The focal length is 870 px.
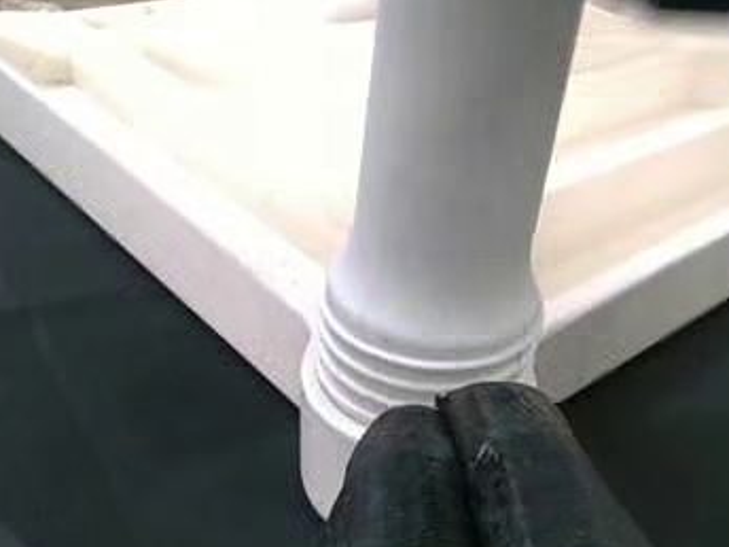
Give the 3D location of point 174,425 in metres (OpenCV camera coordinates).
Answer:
(-0.046, 0.037, 0.205)

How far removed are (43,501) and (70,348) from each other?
54 millimetres

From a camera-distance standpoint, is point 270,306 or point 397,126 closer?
point 397,126

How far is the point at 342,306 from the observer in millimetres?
159

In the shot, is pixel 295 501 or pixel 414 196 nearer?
pixel 414 196

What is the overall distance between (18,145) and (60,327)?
0.349ft

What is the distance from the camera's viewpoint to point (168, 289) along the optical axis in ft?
0.83

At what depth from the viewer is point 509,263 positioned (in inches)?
5.89

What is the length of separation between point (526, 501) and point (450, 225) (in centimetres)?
8.0

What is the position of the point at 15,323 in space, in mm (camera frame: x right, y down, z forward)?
(-95, 14, 235)

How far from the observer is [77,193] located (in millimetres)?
282

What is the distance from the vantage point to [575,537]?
63 millimetres

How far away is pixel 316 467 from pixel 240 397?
0.157 feet

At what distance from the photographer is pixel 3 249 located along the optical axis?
0.27 metres

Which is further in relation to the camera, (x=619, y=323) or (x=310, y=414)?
(x=619, y=323)

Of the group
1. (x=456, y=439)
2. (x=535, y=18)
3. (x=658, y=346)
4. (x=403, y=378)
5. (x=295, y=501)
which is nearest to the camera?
(x=456, y=439)

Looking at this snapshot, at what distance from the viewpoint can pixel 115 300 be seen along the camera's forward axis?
24.6 cm

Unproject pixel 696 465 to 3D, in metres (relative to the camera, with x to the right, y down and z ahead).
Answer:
(0.080, 0.047, 0.202)

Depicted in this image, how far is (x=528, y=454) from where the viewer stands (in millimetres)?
72

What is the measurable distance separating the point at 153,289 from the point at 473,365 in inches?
5.12

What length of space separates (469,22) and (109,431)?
13.1cm

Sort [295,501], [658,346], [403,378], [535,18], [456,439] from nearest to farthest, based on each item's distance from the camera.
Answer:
[456,439] < [535,18] < [403,378] < [295,501] < [658,346]

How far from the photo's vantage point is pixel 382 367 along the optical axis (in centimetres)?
15.5
